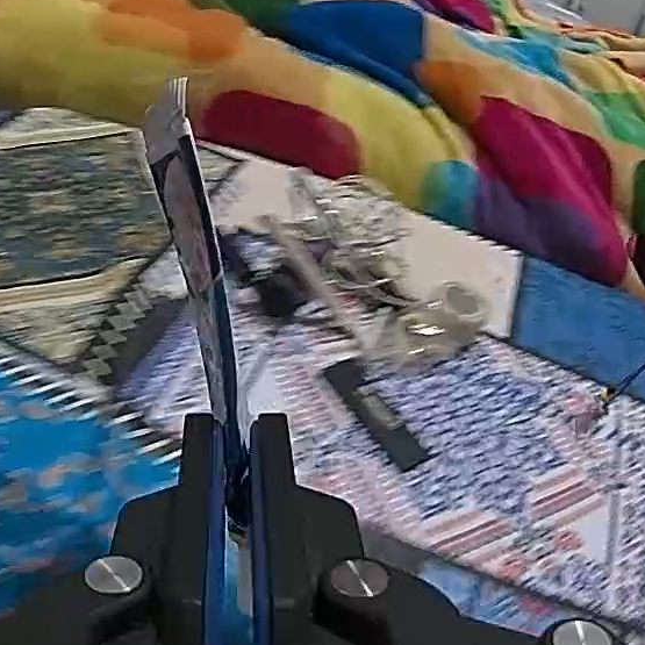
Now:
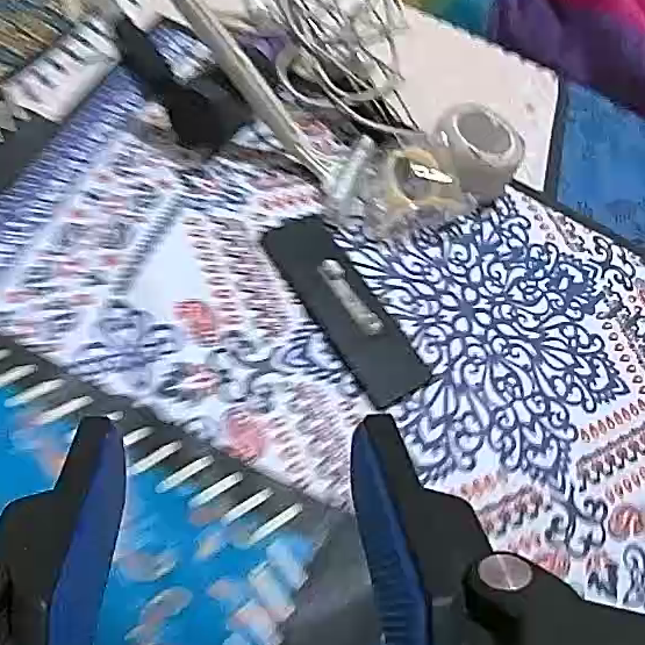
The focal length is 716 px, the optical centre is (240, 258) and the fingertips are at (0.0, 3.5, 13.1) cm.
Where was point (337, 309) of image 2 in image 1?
[371, 415]
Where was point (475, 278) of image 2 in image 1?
[459, 395]
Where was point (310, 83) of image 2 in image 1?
[346, 273]
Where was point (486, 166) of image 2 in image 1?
[464, 323]
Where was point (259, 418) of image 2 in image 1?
[326, 479]
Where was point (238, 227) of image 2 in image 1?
[306, 367]
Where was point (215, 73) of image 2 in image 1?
[283, 268]
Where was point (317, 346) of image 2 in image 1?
[360, 437]
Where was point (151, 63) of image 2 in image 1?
[238, 260]
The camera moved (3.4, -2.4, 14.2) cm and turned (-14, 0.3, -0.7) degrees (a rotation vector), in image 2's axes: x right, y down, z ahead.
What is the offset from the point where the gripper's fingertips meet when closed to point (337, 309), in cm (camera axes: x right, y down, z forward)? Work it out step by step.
Same point in image 1: (371, 415)
Lens distortion: too large to triangulate
Depth ~ 24.1 cm
Right of the camera = (x - centre x) * depth / focal length = (337 - 240) * 24.1 / 716 = 3.3 cm
Down from the camera = (y - centre y) * depth / focal length = (309 - 258) * 24.1 / 716 = 1.7 cm
From the fingertips = (right, down, depth) - fingertips = (3.3, 1.7, 24.1) - (0.0, 3.5, 13.1) = (3.3, -1.8, 11.0) cm
Between the fingers? no
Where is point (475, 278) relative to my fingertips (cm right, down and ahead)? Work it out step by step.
Same point in image 1: (459, 395)
Lens distortion: too large to triangulate
Depth ~ 26.3 cm
Right of the camera ~ 9.0 cm
Down from the camera ~ 0.8 cm
From the fingertips = (right, down, depth) - fingertips = (9.0, 0.8, 26.3) - (0.0, 3.5, 13.1) = (9.0, -2.7, 13.2) cm
Between the fingers? no
